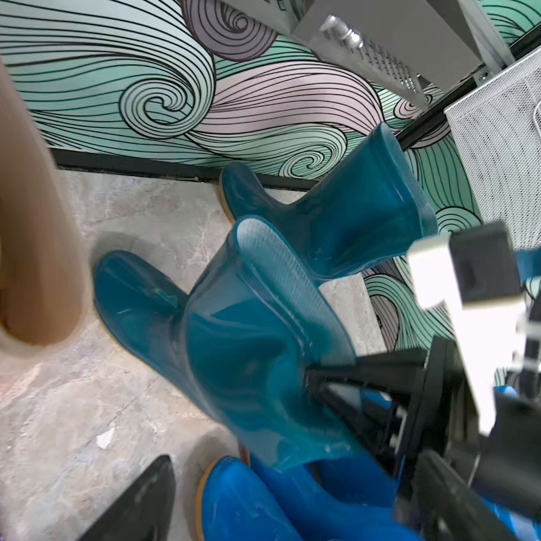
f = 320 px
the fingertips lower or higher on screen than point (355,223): Lower.
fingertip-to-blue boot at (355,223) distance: 367 mm.
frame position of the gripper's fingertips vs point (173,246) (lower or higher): Lower.
